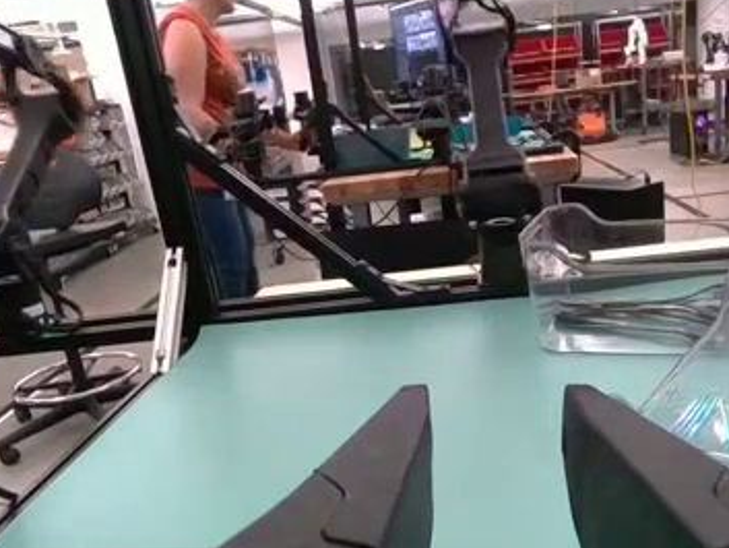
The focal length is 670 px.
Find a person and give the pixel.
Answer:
[211,102]

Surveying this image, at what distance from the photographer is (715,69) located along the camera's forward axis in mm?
4644

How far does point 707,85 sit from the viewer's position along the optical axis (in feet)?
15.576

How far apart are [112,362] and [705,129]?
4297mm

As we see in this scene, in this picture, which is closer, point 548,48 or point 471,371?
point 471,371

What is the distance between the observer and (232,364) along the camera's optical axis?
0.691m

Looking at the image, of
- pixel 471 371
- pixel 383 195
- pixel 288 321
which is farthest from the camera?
pixel 383 195

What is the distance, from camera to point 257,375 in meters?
0.654

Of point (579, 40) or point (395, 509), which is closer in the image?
point (395, 509)

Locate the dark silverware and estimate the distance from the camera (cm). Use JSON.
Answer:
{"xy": [663, 319], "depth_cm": 60.2}

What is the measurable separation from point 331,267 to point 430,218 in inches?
56.68

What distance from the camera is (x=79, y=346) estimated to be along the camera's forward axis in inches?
34.57

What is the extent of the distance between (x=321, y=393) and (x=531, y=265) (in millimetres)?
244

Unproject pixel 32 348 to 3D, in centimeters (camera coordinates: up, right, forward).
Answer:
(-9.5, -41.5, 88.2)

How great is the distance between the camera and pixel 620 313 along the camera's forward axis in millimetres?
632

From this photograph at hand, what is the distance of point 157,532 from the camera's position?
416 millimetres

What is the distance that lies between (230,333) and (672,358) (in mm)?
484

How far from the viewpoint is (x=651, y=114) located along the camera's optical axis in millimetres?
4863

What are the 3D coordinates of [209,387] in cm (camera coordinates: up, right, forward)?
(-10.7, -14.3, 64.0)
